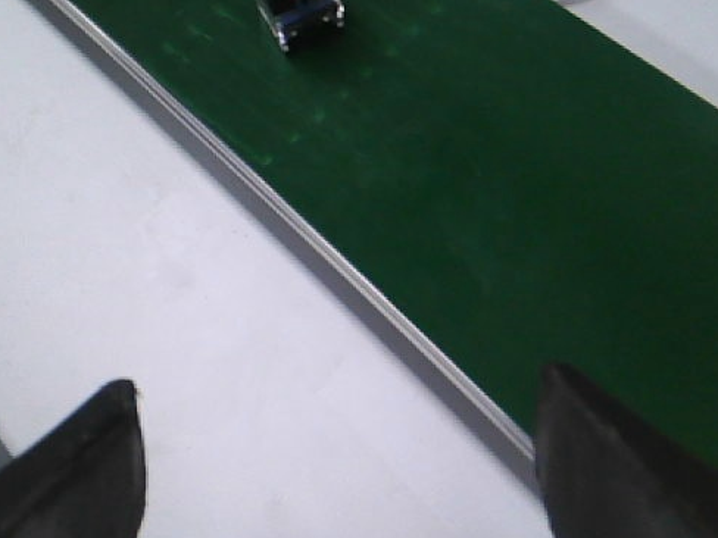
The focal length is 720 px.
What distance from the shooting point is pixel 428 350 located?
275 mm

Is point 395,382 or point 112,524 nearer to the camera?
point 112,524

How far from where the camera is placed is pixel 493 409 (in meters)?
0.259

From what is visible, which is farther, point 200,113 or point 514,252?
point 200,113

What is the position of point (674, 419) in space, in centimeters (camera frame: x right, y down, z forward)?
(10.5, 5.0, 25.0)

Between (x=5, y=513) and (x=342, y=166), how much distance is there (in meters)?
0.225

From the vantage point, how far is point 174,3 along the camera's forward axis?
12.82 inches

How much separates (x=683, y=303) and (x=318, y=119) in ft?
0.508

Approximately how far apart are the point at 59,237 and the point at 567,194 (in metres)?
0.245

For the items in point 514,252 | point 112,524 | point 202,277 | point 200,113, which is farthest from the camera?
point 202,277

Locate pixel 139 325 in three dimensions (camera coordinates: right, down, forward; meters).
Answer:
(-0.105, 0.027, 0.344)

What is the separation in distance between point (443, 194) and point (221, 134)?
0.315 ft

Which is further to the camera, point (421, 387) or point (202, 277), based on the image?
point (202, 277)

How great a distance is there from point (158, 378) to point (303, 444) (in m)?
0.074

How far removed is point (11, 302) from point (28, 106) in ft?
0.376

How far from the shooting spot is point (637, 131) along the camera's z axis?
0.288 meters

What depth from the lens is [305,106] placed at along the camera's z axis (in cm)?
30.1

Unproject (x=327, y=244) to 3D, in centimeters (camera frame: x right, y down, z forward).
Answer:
(-1.2, -0.9, 28.2)

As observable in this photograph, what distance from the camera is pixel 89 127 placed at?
386 millimetres

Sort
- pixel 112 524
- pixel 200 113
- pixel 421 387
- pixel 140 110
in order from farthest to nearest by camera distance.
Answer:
pixel 140 110 > pixel 421 387 > pixel 200 113 > pixel 112 524

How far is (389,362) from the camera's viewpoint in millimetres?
332

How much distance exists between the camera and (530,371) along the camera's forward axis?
0.258m

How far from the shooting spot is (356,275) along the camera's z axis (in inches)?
11.07
